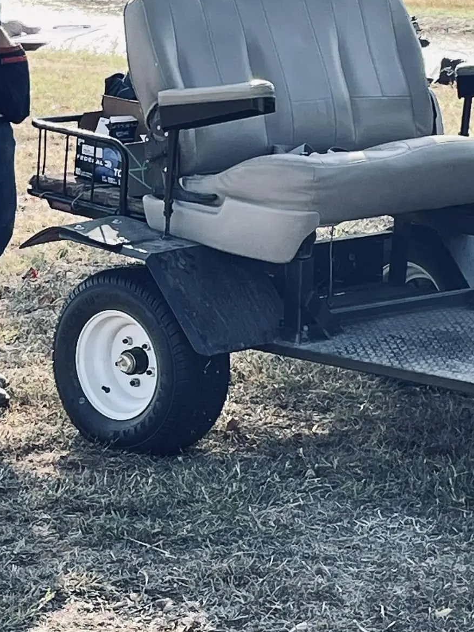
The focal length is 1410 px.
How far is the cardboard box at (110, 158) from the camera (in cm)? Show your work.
Endpoints: (129, 115), (129, 196)
Actual span ≈ 29.5 cm
Apparent span = 196 - 115 = 81 px
Depth = focal length · actual span / apparent span = 1410 · 29.5 / 81 = 513.5 cm
